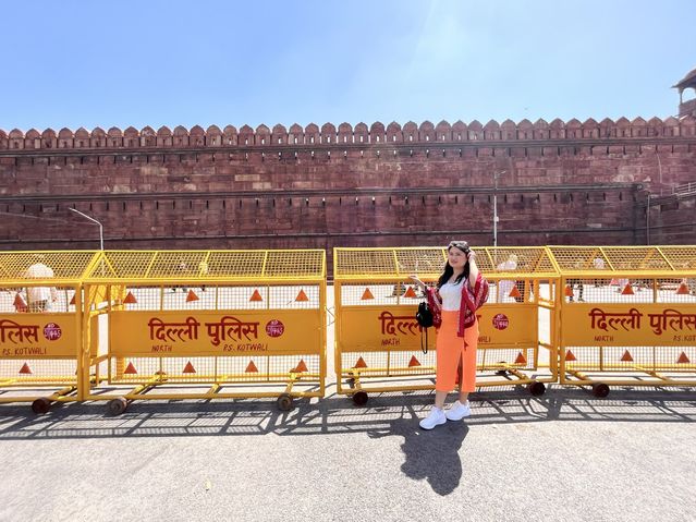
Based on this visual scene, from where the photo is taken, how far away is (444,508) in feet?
7.69

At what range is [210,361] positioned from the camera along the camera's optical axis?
227 inches

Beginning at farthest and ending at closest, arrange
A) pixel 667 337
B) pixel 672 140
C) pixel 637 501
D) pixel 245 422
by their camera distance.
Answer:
1. pixel 672 140
2. pixel 667 337
3. pixel 245 422
4. pixel 637 501

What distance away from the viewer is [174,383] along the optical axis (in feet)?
14.0

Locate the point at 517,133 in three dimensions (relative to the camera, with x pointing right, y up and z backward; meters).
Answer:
(10.55, 7.91, -21.95)

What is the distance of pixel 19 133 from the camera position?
2133 centimetres

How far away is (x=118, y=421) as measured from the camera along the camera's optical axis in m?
3.76

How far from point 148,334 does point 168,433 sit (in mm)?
1219

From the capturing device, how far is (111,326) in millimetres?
4165

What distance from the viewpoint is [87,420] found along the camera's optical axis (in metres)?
3.77

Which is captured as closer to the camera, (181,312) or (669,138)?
(181,312)

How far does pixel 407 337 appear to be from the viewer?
4284 millimetres

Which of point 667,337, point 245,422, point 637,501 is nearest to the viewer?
point 637,501

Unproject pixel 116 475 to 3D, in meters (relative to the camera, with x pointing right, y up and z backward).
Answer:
(-1.81, -1.68, -2.77)

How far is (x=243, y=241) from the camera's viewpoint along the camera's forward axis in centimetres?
2170

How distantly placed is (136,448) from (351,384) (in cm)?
250

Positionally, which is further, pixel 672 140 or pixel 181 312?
pixel 672 140

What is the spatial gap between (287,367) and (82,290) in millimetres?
2875

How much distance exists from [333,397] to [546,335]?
507 cm

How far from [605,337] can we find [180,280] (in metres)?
5.21

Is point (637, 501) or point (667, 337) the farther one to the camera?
point (667, 337)

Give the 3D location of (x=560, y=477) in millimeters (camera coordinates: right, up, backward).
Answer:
(1601, -1634, -2665)

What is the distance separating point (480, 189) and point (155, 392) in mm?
21155
